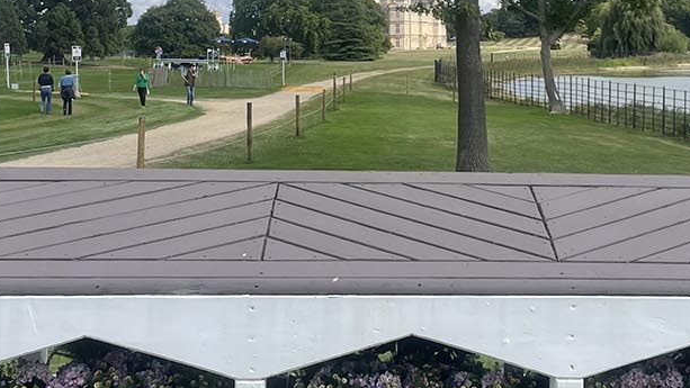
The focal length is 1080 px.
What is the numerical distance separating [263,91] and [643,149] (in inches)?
912

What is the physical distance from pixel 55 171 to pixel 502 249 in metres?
2.22

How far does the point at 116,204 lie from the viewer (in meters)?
5.03

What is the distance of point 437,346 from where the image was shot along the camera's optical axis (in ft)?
17.4

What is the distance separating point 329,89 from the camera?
1981 inches

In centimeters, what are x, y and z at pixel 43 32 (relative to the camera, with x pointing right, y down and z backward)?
(-1752, -951, -6477)

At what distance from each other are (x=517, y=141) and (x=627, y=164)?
5.22 meters

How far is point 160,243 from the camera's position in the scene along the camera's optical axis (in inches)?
183

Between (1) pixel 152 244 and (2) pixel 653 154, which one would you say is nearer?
(1) pixel 152 244

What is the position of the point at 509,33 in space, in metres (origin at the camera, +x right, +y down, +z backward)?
(9.83, -9.62, -63.57)

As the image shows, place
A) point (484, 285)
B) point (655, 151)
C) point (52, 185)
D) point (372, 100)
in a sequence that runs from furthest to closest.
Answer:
1. point (372, 100)
2. point (655, 151)
3. point (52, 185)
4. point (484, 285)

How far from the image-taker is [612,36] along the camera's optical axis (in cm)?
5834

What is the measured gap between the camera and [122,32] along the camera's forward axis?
7202 cm

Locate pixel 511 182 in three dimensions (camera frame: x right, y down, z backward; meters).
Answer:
(0.82, -0.06, -5.27)

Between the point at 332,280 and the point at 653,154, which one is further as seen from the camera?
the point at 653,154

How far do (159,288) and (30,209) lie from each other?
37.1 inches

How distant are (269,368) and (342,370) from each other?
64 cm

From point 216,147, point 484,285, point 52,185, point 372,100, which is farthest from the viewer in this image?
point 372,100

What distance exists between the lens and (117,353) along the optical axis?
509 centimetres

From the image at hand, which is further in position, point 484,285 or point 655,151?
point 655,151

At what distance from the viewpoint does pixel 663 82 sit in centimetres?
4995

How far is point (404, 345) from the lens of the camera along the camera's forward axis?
5.32m

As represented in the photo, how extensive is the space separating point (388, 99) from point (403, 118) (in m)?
11.1
